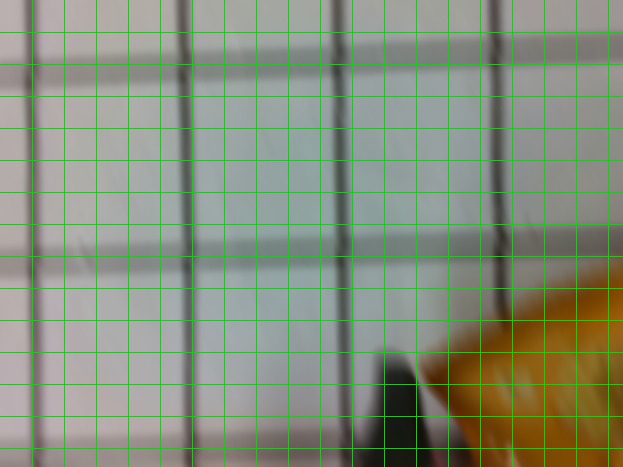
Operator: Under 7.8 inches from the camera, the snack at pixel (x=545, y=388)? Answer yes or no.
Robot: Yes.
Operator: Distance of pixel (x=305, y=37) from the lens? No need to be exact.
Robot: About 6 inches.
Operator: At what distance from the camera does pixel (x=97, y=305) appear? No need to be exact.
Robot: About 6 inches.
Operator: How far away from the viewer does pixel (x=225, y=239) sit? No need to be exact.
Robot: About 6 inches.
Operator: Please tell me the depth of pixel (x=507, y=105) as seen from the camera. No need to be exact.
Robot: About 6 inches.
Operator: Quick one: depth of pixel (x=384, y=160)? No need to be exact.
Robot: About 6 inches.
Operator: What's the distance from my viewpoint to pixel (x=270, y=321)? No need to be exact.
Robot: About 6 inches.
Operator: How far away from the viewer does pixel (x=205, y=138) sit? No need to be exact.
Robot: About 6 inches.
